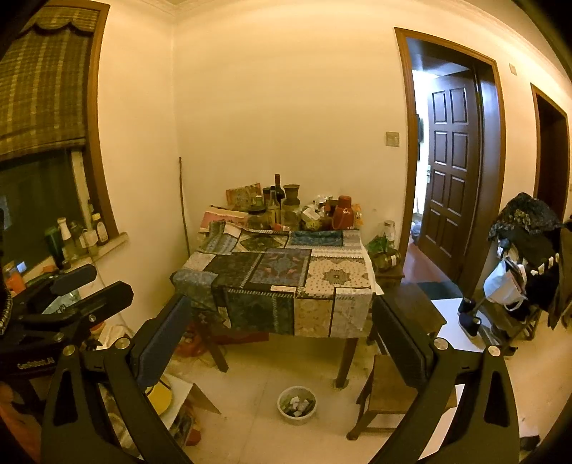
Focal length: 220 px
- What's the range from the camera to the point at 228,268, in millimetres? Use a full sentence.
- Looking through the camera, the point at 228,268 is about 843 mm away.
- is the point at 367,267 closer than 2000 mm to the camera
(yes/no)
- yes
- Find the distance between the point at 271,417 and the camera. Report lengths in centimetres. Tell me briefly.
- The depth of the point at 271,417 is 81.3 cm.
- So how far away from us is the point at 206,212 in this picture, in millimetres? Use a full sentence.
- Seen from the camera, the point at 206,212 lies at a depth of 1144 mm.
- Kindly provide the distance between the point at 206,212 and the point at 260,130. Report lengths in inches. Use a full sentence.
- A straight line from the point at 206,212 to the point at 260,130 would be 22.6 in long.
